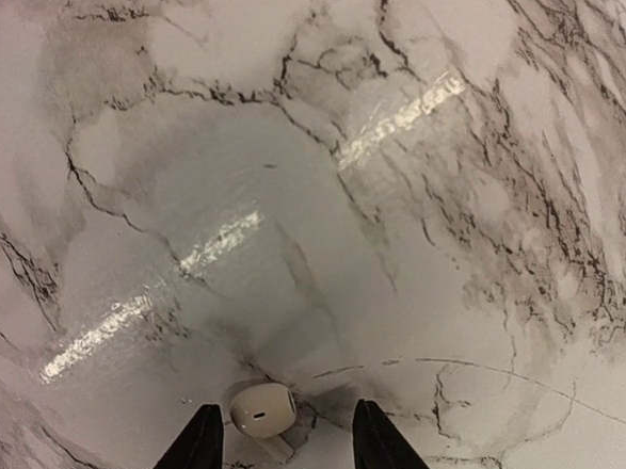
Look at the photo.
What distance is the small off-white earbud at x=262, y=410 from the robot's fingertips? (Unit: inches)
~0.3 inches
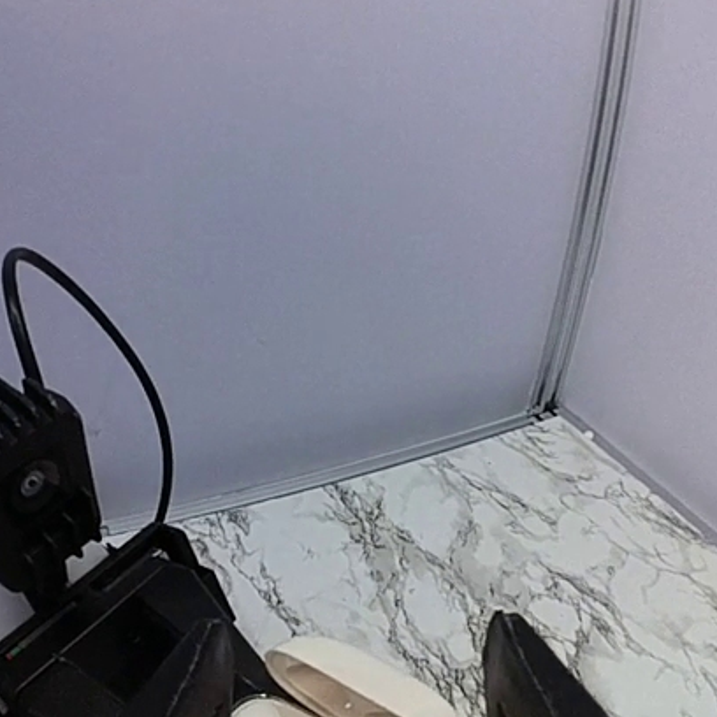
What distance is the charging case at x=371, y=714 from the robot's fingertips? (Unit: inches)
~1.9 inches
